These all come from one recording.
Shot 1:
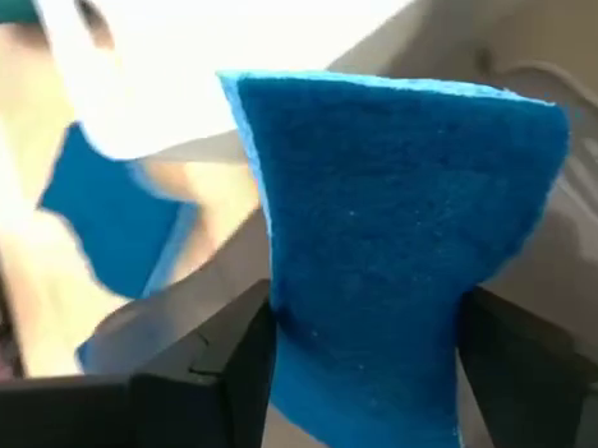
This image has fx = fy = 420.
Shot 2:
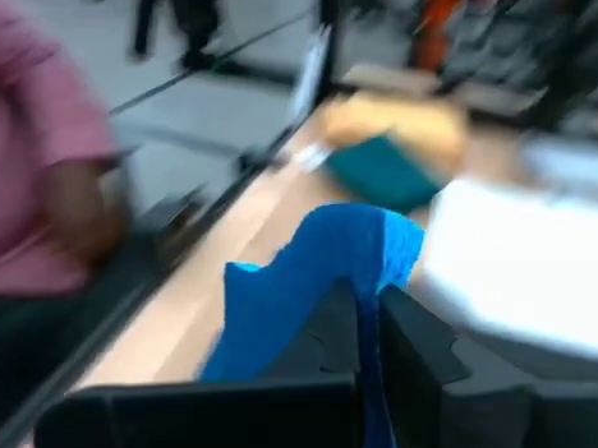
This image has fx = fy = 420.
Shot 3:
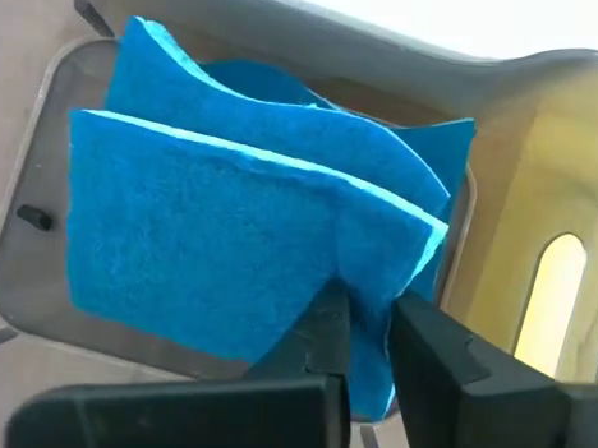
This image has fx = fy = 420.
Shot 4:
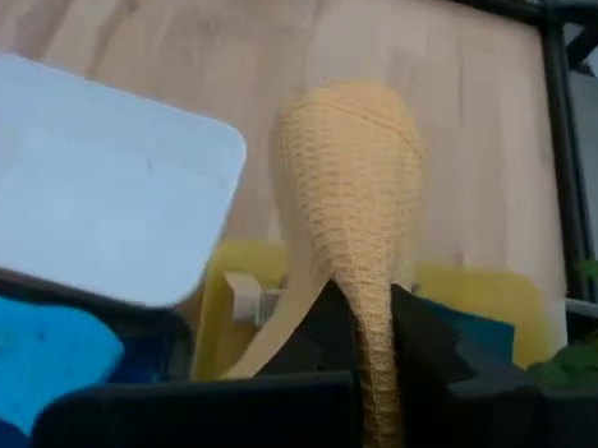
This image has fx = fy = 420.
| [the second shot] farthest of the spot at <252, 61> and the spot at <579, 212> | spot at <252, 61> |
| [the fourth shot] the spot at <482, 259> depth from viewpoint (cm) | 39.2 |
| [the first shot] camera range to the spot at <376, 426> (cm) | 10.7 |
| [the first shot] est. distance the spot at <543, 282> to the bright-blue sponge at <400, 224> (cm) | 9.5 |
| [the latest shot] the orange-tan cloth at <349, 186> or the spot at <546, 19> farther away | spot at <546, 19> |
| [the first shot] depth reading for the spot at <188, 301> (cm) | 22.8 |
